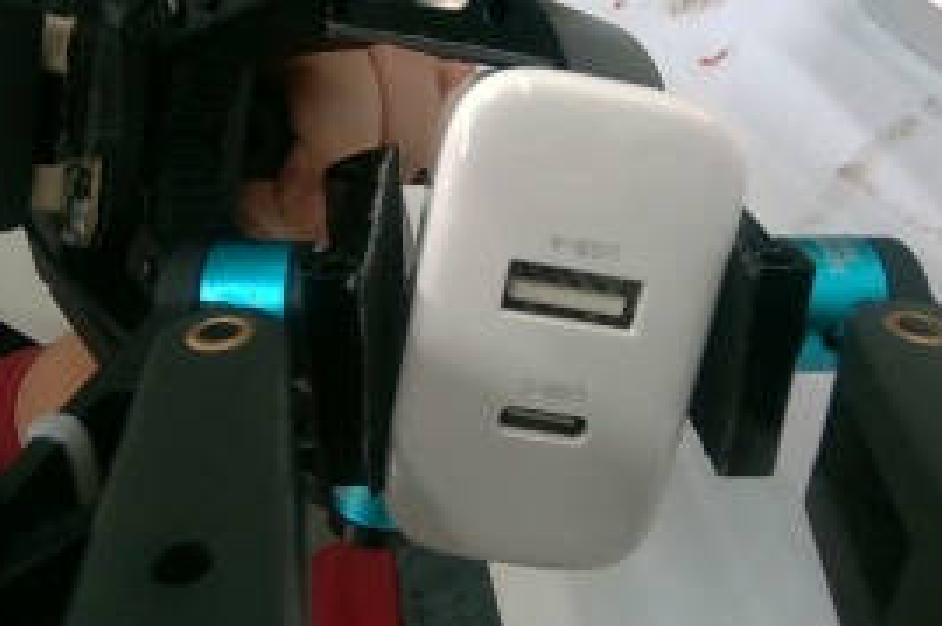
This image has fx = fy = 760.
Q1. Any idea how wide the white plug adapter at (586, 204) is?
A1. 1.3 inches

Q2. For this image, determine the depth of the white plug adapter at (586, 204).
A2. 3.3 inches

